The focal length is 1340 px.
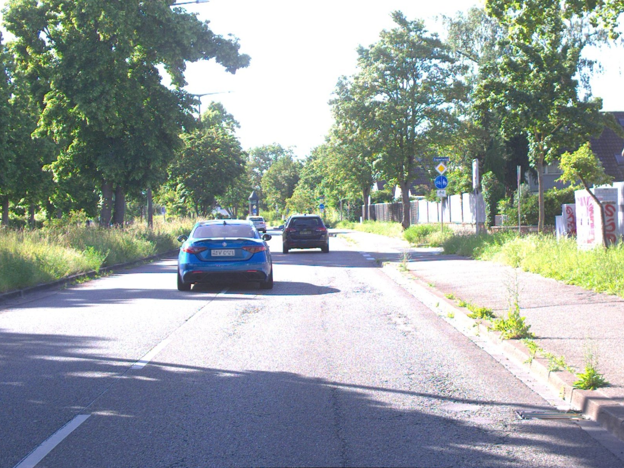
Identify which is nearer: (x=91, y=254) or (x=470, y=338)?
(x=470, y=338)

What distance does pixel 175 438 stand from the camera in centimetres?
915

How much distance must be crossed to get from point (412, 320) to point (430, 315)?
688 mm

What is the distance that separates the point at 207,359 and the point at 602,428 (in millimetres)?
5362

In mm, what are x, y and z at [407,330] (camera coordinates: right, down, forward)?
(1246, 1252, 17446)

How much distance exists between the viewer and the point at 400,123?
2650 inches

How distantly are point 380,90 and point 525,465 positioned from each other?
6489cm

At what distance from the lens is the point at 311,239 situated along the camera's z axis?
4973cm

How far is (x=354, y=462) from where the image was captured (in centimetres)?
822

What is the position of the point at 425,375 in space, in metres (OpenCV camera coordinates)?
(1.08, 1.34, 12.73)

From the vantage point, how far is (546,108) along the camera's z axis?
30.7 metres

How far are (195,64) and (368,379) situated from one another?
4601 cm

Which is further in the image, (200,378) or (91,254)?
(91,254)

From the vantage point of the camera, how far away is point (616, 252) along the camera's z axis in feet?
75.7

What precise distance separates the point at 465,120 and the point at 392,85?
442cm

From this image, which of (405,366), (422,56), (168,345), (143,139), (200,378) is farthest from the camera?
(422,56)

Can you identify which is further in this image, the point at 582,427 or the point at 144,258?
the point at 144,258

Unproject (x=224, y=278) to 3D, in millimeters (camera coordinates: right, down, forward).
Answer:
(-1658, 830, 25320)

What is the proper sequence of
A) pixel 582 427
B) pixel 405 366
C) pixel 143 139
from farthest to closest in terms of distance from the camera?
pixel 143 139 → pixel 405 366 → pixel 582 427

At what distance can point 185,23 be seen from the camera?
49.1 meters

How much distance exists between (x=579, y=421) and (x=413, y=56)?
5982cm

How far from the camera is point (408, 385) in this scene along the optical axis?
39.1 ft

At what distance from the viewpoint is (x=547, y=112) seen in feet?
101
